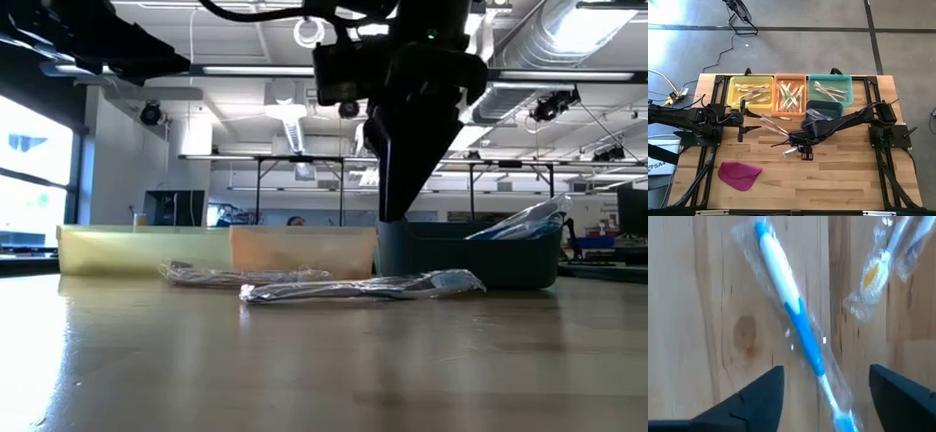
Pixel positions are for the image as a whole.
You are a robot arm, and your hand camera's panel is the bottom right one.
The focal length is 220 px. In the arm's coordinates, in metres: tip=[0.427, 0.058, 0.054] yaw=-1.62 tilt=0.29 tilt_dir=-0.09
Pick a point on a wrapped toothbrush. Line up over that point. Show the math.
Wrapped toothbrush: at (878, 274)
Where the gripper would land: (823, 354)
Offset right in the picture ≈ 0.040 m
Offset up in the picture ≈ 0.061 m
Picture right, in the arm's axes = (cos(yaw), sin(yaw)) = (cos(-1.62), sin(-1.62)) = (-0.049, -0.999)
Picture up, in the arm's axes = (-sin(yaw), cos(yaw)) = (0.999, -0.049)
Move = offset right × picture right + offset up × picture up = 0.040 × (-0.049, -0.999) + 0.061 × (0.999, -0.049) = (0.059, -0.043) m
Target = tip + move = (0.427, 0.058) + (0.059, -0.043) = (0.486, 0.015) m
Distance to move = √(0.059² + (-0.043)²) = 0.073 m
Lined up before moving (within 0.02 m)? 0.073 ≥ 0.02, so no
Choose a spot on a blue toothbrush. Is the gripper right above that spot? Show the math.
Blue toothbrush: at (793, 316)
Where the gripper would land: (823, 354)
Offset right in the picture ≈ -0.022 m
Offset up in the picture ≈ 0.030 m
Picture right, in the arm's axes = (cos(yaw), sin(yaw)) = (cos(-1.62), sin(-1.62)) = (-0.049, -0.999)
Picture up, in the arm's axes = (-sin(yaw), cos(yaw)) = (0.999, -0.049)
Move = offset right × picture right + offset up × picture up = -0.022 × (-0.049, -0.999) + 0.030 × (0.999, -0.049) = (0.031, 0.021) m
Target = tip + move = (0.427, 0.058) + (0.031, 0.021) = (0.458, 0.079) m
Distance to move = √(0.031² + 0.021²) = 0.037 m
Lined up (within 0.02 m)? 0.037 ≥ 0.02, so no
